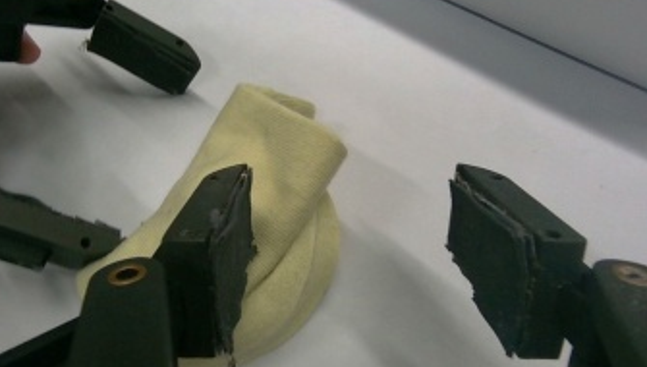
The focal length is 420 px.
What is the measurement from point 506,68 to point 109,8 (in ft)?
0.519

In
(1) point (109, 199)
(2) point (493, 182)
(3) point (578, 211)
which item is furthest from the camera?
(1) point (109, 199)

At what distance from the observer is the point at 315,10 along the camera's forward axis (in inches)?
8.01

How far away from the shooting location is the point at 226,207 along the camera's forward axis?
0.254 feet

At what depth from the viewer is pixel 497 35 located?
0.595 feet

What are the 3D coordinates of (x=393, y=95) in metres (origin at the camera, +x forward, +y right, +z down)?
(0.170, 0.028, -0.036)

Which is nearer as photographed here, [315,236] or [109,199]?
[315,236]

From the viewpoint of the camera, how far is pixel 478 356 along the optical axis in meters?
0.117

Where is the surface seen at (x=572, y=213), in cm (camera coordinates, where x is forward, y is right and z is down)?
(13.6, 8.0, 1.0)

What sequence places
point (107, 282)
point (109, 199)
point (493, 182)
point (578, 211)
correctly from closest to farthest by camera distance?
1. point (107, 282)
2. point (493, 182)
3. point (578, 211)
4. point (109, 199)

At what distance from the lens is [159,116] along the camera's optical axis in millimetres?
177

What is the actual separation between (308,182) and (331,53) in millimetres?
109

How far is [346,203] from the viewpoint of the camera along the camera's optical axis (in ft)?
0.480

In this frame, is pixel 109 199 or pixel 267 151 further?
pixel 109 199

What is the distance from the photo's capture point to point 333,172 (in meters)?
0.097

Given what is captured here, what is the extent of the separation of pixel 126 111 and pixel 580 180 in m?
0.180

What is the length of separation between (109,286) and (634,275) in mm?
79

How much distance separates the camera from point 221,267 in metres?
0.070

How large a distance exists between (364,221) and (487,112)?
66mm

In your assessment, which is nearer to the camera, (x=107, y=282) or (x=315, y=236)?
(x=107, y=282)

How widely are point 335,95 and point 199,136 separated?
5.8 cm

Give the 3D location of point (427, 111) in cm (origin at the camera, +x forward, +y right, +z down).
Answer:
(16.4, 4.1, -2.8)

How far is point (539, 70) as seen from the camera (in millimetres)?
169
